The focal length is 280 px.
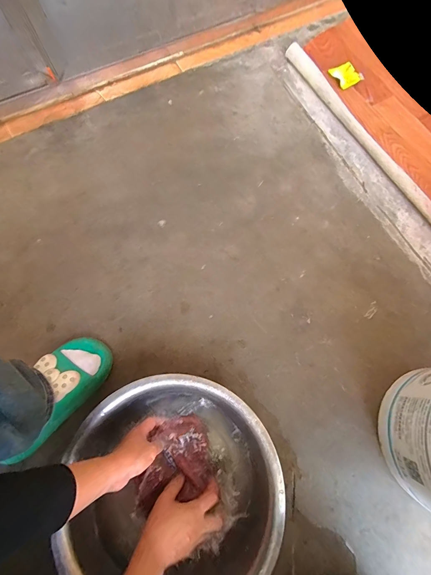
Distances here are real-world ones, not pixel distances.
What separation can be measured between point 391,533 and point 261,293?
19.59 inches

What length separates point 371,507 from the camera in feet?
1.690

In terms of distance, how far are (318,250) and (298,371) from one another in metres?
0.282

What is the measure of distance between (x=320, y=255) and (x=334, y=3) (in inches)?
34.90

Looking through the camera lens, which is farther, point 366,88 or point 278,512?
point 366,88

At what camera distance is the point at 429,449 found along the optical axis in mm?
413

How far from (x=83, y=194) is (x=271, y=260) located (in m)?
0.488

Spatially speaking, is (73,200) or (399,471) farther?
(73,200)

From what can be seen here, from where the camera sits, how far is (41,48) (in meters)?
0.676

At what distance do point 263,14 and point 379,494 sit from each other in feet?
4.140

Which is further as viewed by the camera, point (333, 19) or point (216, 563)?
point (333, 19)

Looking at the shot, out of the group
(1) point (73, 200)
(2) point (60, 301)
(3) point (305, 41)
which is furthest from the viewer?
(3) point (305, 41)

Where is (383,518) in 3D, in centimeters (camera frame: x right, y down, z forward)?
(30.7, 42.3, 51.2)

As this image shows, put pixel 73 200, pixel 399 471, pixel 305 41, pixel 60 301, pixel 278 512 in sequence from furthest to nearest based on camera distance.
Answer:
pixel 305 41 → pixel 73 200 → pixel 60 301 → pixel 399 471 → pixel 278 512

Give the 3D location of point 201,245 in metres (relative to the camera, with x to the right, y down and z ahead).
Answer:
(-0.034, -0.097, 0.654)

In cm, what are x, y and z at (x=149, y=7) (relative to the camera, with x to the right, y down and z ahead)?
(-16.4, -70.0, 69.8)

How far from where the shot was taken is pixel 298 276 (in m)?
0.638

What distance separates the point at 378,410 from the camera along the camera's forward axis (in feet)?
1.848

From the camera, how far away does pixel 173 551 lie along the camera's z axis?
0.416 m

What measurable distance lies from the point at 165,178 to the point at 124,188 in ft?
0.342

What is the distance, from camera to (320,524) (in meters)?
0.509

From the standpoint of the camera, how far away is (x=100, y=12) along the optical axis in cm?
65.7

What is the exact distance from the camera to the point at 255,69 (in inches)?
32.40
